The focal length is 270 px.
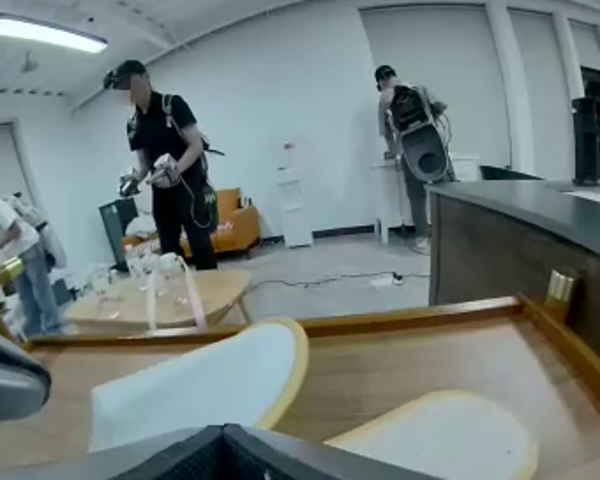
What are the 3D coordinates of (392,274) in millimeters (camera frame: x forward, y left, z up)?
(1916, -656, -226)

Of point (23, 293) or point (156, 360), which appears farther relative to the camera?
point (23, 293)

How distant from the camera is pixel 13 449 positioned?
0.103 metres

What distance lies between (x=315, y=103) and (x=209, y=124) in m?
1.223

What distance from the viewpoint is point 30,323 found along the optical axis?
4.737ft

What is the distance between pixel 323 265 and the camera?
2.342m

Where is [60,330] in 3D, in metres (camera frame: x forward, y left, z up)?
(1.586, 2.016, -0.709)

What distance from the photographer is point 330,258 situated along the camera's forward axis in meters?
2.500

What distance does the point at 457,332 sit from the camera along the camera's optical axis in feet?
0.717

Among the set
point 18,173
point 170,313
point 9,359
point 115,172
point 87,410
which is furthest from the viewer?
point 115,172

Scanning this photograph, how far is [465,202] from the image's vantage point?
41.7 centimetres

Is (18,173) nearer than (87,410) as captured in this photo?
No

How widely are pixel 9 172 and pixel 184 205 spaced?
296.4 centimetres

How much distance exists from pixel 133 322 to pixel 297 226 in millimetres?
2291

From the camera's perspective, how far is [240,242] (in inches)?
112.28

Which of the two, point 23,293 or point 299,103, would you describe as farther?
point 299,103

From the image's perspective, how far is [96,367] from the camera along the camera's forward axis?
21.5 centimetres

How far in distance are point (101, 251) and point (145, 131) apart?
2.934 m

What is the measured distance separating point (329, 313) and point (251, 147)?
2.231 meters

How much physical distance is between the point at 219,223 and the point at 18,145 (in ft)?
9.582

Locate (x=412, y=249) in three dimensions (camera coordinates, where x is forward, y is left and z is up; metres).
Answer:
(2.428, -0.996, -0.064)

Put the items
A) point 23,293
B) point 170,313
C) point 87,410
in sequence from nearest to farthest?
1. point 87,410
2. point 170,313
3. point 23,293

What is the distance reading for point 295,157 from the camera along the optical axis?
286.6cm
